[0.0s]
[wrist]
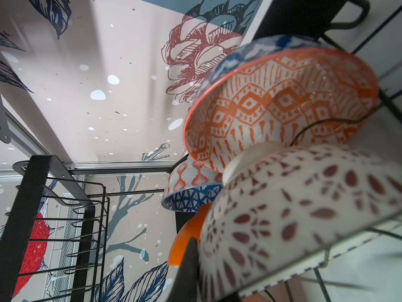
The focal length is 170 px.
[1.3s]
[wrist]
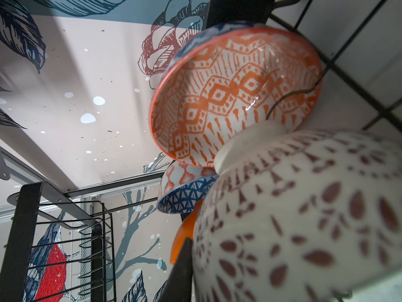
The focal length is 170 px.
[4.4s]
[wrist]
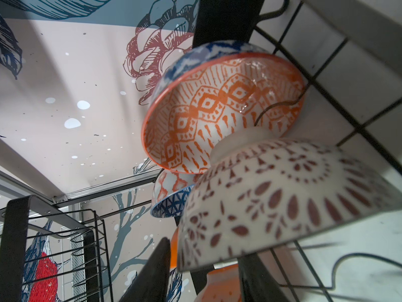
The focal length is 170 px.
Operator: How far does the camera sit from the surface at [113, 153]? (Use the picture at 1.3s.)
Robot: Roughly 53.4cm.
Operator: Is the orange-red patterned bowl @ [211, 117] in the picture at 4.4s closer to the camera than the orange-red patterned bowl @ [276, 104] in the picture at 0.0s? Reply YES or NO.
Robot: NO.
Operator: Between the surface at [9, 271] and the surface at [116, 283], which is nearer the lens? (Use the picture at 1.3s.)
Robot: The surface at [9, 271].
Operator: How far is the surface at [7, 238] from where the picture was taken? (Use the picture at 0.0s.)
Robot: Roughly 13.4cm.
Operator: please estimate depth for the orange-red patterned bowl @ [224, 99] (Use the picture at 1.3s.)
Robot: Roughly 16.3cm.
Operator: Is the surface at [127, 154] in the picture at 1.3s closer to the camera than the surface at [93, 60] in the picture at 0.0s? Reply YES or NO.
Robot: NO.
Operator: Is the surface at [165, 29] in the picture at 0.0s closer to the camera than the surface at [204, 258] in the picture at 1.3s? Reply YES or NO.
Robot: NO.
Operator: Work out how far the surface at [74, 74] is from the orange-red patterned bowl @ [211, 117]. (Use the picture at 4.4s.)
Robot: Roughly 27.8cm.
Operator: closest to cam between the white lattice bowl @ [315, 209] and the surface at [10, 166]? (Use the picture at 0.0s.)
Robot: The white lattice bowl @ [315, 209].
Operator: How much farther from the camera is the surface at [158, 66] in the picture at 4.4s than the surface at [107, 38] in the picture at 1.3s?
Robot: 6.3cm.
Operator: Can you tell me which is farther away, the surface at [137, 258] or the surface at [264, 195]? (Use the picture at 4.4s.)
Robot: The surface at [137, 258].
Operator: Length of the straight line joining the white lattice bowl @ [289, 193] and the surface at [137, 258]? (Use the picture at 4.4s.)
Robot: Roughly 69.6cm.
